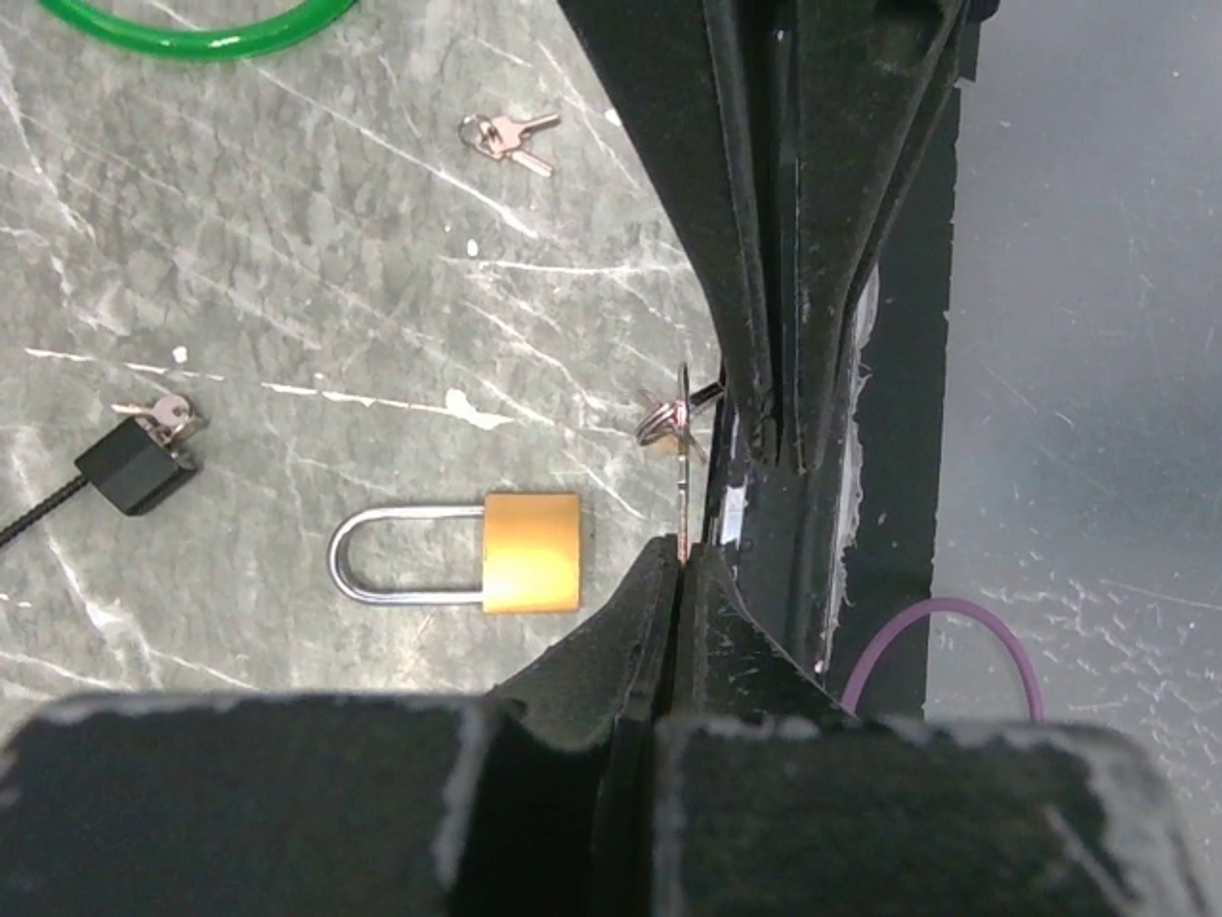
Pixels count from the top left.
Determine whether the padlock is narrower than 3.4 inches. Yes or no? Answer: Yes.
What's the span of the padlock along its longest direction? Measure in inches. Answer: I make the padlock about 4.6 inches.
